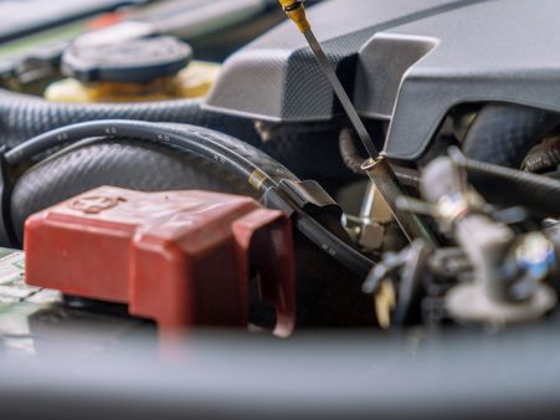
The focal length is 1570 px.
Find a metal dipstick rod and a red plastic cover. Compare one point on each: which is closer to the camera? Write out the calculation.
Metal dipstick rod: at (294, 8), depth: about 75.3 cm
Red plastic cover: at (167, 256), depth: about 61.2 cm
Comparison: 61.2 < 75.3
Closer to the camera: red plastic cover
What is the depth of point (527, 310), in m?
0.538
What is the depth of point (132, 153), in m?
0.757
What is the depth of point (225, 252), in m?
0.628
